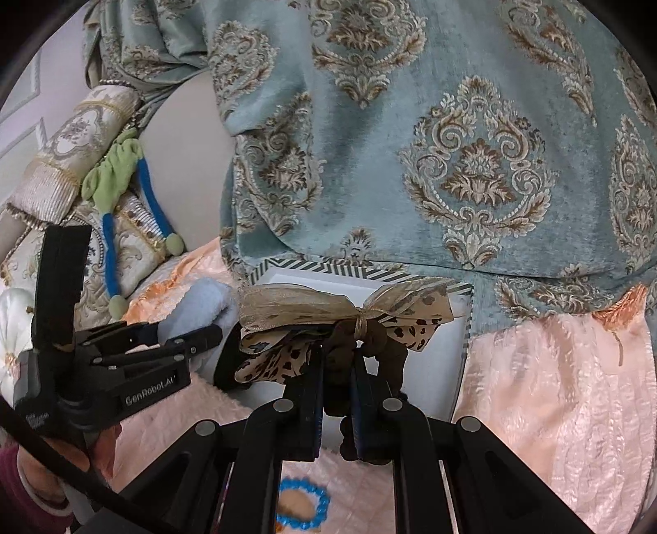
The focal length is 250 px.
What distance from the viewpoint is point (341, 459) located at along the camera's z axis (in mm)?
205

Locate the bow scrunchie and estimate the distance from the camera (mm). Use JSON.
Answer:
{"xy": [329, 329], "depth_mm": 126}

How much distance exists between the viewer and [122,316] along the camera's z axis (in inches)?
19.20

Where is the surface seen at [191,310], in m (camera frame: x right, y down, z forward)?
(-0.112, 0.015, 0.182)

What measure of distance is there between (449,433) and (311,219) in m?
0.394

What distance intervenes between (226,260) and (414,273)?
1.167 feet

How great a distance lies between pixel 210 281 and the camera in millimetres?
198

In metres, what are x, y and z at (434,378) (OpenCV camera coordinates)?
(0.109, 0.092, 0.241)

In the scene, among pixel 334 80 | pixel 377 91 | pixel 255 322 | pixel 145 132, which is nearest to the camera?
pixel 255 322

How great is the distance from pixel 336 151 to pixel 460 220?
19.6cm

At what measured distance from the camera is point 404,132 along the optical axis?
0.283 meters

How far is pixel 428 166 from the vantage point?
11.25 inches

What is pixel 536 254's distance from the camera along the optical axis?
0.252 meters

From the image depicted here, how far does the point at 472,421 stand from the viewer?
66mm

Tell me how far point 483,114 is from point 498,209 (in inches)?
5.08

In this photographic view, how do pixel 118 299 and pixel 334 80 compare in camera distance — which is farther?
pixel 118 299

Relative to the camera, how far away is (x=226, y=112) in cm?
33.4

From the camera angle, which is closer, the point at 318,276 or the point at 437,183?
the point at 437,183
